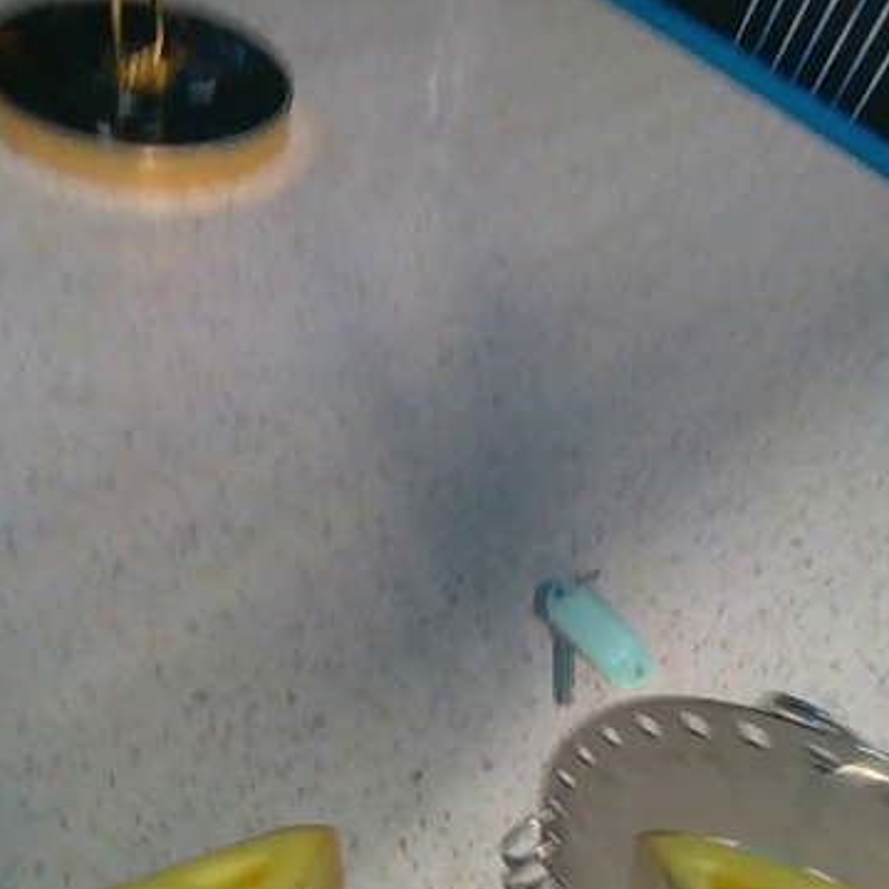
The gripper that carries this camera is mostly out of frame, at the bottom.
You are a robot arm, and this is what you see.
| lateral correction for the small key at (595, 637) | right |
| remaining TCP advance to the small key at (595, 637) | 23.4 centimeters |
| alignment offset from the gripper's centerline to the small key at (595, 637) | right 4.0 centimeters, down 12.6 centimeters |
